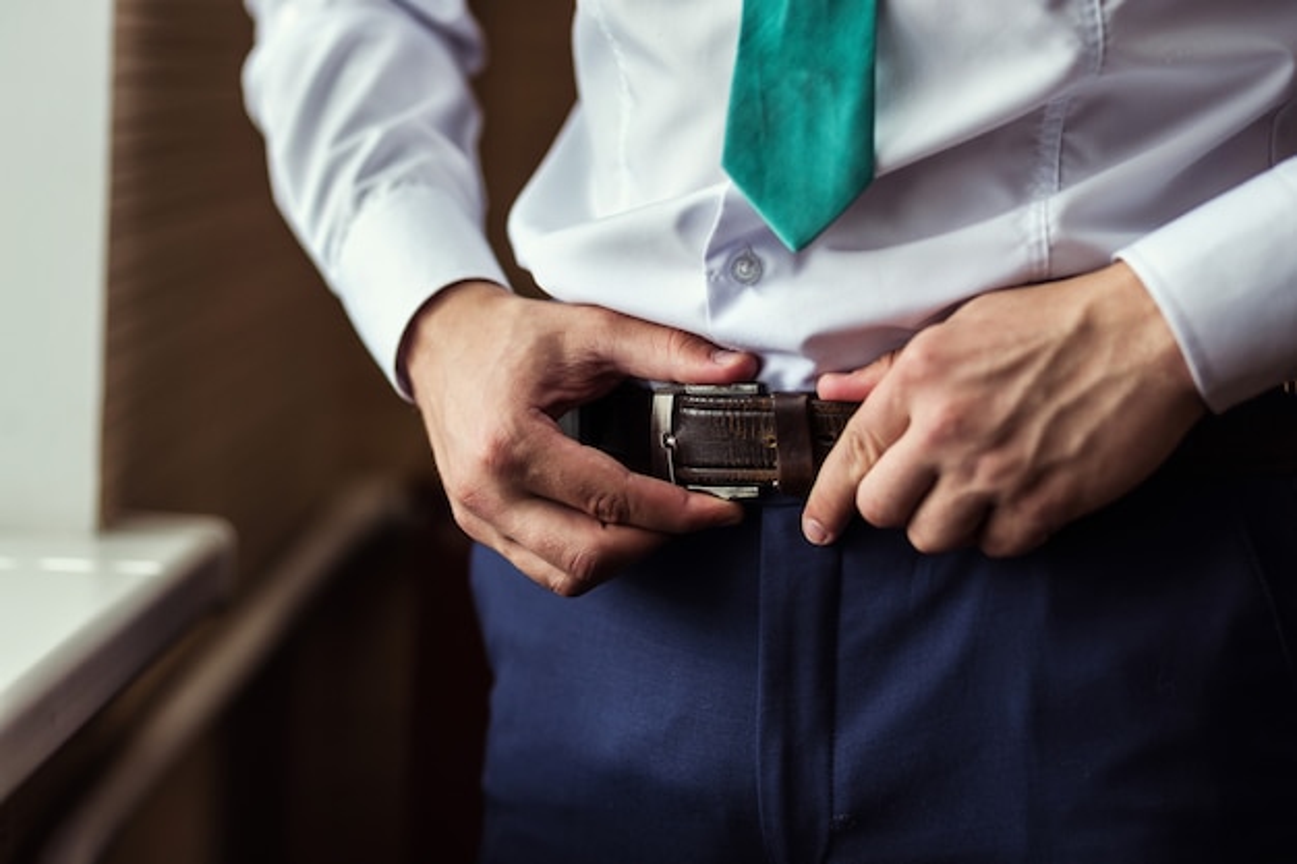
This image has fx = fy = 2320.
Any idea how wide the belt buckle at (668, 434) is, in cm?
5 centimeters

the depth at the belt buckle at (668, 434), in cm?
I'd say 89 centimeters.

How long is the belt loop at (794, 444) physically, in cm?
4 centimeters.

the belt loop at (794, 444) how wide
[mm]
Probably around 13 millimeters.

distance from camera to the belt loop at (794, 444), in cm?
87 centimeters or so.

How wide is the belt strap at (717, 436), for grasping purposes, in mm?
Best guess: 40 millimeters.

